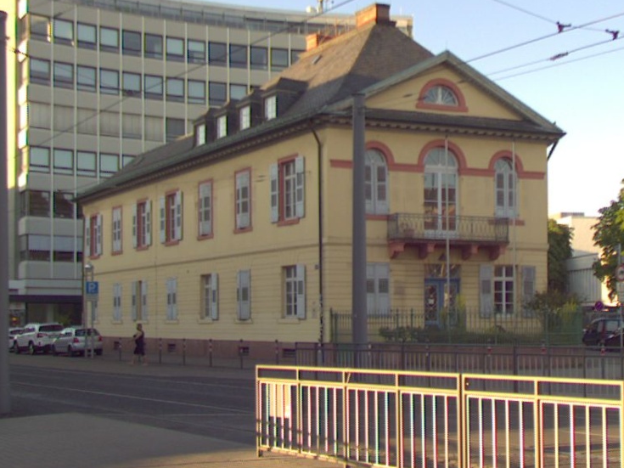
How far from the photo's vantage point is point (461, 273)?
32.7 m

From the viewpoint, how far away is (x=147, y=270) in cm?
4420

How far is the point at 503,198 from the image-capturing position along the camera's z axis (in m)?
33.5

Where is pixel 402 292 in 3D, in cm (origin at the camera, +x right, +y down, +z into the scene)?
(344, 215, 3179)

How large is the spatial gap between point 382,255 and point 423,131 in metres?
4.88

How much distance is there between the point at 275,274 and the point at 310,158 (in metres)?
4.88

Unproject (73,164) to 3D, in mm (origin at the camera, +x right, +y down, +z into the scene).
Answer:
(-18032, -5066, 65286)

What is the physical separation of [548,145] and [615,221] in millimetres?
43350

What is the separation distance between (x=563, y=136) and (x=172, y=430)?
26.0 m

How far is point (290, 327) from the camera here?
1293 inches

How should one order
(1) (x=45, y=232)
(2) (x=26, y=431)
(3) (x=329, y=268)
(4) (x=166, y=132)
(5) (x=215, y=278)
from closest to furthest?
1. (2) (x=26, y=431)
2. (3) (x=329, y=268)
3. (5) (x=215, y=278)
4. (1) (x=45, y=232)
5. (4) (x=166, y=132)

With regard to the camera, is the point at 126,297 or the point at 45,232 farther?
the point at 45,232

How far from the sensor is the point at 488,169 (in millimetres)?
33397

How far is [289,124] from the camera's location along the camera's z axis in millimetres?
32852

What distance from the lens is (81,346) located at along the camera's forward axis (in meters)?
42.1

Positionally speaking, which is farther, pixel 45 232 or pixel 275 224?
pixel 45 232

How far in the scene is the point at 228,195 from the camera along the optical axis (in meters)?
37.3

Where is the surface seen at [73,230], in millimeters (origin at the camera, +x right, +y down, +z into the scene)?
(-17992, -205, 64805)

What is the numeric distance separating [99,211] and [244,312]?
17.9 metres

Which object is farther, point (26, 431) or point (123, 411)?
point (123, 411)

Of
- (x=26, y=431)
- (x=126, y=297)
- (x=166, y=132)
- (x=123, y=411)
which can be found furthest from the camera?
(x=166, y=132)

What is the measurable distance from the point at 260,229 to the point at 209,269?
15.2 feet

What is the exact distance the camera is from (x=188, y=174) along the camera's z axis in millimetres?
40682
